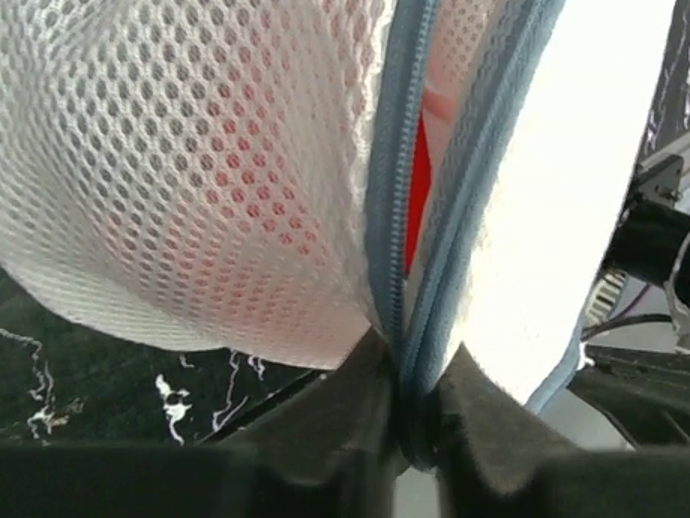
Input: How far the fingers are from the grey-blue zipper at (410,42)? Give it in centimeters. Use a full sentence.
Output: The separation between the fingertips and the grey-blue zipper at (410,42) measures 6.8 centimetres.
